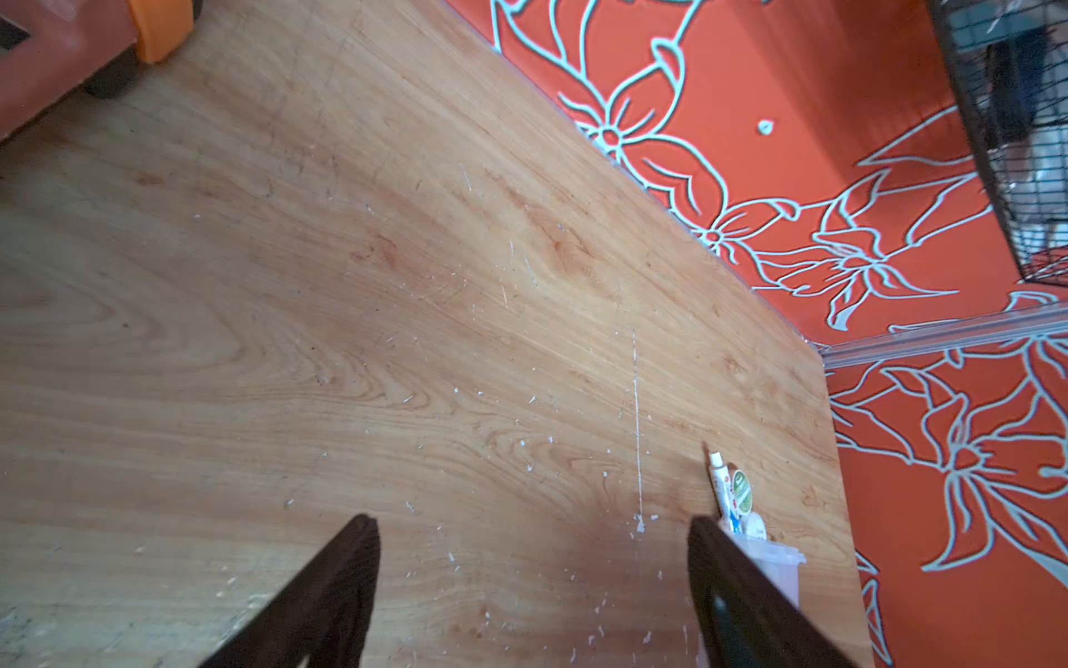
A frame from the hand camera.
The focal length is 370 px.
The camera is 23.5 cm above the work surface.
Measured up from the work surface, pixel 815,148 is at 15.5 cm.
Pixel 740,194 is 6.5 cm above the work surface.
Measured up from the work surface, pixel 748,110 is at 12.5 cm.
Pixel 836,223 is 13.1 cm above the work surface.
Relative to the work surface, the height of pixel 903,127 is 22.6 cm.
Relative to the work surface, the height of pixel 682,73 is 9.9 cm.
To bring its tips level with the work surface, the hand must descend 15.0 cm.
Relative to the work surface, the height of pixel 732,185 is 6.4 cm.
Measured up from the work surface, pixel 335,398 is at 0.0 cm.
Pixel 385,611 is 0.0 cm above the work surface.
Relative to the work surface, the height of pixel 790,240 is 7.5 cm.
